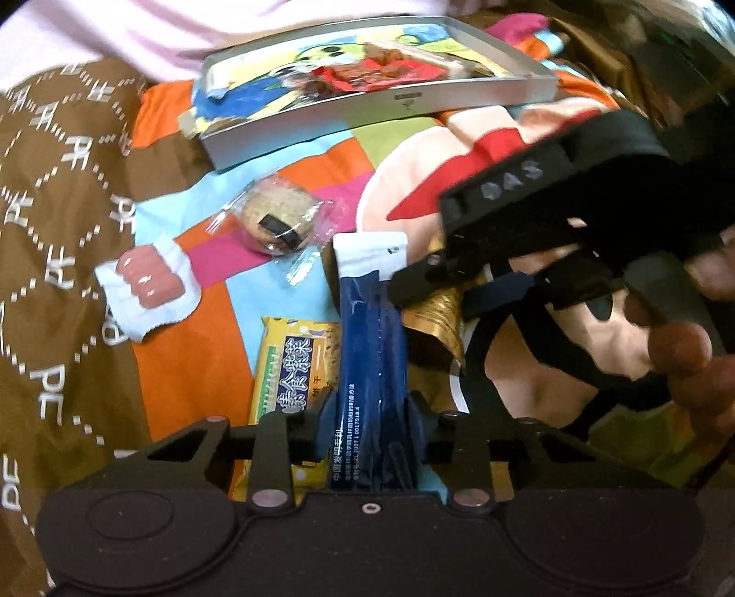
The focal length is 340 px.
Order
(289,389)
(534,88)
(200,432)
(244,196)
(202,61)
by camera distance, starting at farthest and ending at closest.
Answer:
(202,61) → (534,88) → (244,196) → (289,389) → (200,432)

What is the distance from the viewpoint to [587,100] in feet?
0.839

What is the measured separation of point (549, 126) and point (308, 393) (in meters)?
0.333

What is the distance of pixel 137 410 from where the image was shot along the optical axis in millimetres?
159

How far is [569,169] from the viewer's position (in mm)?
76

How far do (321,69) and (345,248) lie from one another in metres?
0.224

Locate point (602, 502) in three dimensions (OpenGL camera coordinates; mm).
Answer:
(46, -37, -50)

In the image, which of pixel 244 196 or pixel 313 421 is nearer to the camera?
pixel 313 421

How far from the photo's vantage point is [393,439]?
136 mm

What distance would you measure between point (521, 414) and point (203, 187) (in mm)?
282

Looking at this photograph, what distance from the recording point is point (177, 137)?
0.849 feet

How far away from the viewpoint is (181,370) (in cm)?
17.6

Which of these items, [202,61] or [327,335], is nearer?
[327,335]

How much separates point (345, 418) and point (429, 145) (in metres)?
0.220

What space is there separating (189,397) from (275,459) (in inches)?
4.92

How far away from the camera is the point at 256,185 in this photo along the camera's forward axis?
20.4 cm

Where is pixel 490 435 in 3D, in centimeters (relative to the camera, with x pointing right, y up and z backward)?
(3.3, -3.3, -8.8)

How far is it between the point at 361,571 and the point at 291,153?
0.896ft

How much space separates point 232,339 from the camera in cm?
18.8

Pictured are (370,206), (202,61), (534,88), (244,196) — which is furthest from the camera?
(202,61)

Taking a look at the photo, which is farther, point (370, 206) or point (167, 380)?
point (370, 206)

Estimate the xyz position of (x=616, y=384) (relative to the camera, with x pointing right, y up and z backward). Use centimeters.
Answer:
(13.4, -3.7, -15.0)

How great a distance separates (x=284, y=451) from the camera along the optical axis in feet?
0.255
